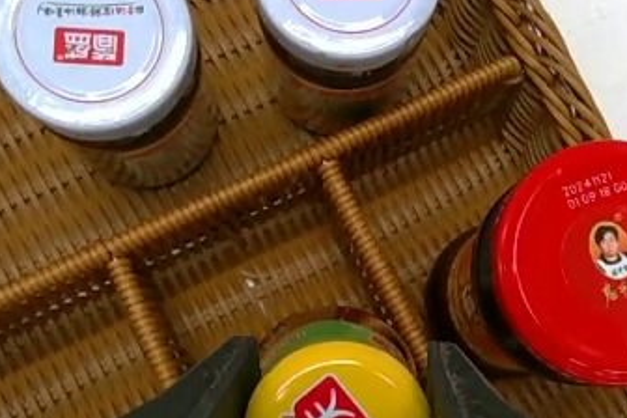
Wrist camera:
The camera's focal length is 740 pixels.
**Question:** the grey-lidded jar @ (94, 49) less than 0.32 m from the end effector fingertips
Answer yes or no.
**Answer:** yes

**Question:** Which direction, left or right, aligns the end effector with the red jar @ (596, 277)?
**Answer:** right

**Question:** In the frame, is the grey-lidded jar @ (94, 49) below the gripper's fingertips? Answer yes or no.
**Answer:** no

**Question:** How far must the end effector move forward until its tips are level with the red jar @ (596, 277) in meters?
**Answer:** approximately 0.039 m

